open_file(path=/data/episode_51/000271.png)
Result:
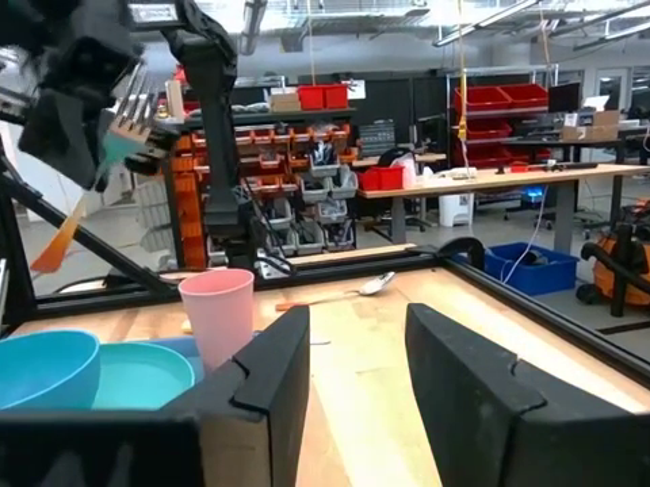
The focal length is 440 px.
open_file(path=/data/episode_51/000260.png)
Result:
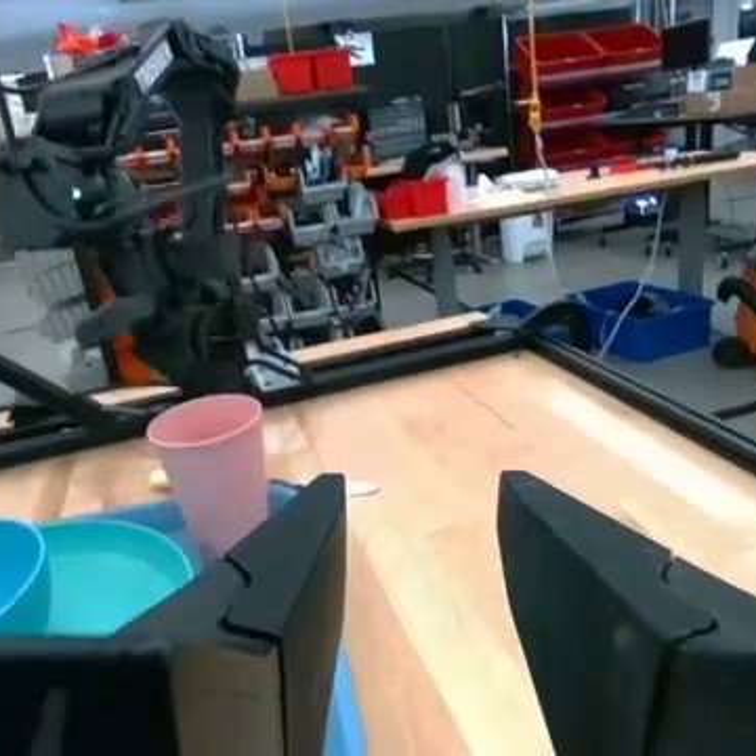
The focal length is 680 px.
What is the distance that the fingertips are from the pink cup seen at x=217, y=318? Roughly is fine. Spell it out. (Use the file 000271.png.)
three hundred seventy millimetres
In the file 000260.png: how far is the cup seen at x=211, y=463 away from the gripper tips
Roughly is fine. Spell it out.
three hundred sixty-nine millimetres
